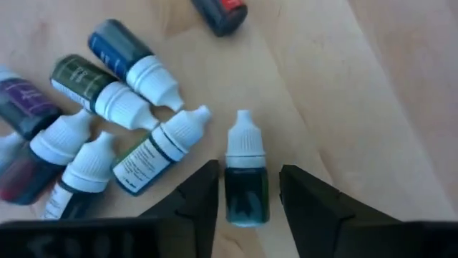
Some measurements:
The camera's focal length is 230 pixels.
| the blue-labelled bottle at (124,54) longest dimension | 49 mm. |
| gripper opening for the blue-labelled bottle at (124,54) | 17 mm. |
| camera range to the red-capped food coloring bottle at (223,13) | 101 mm. |
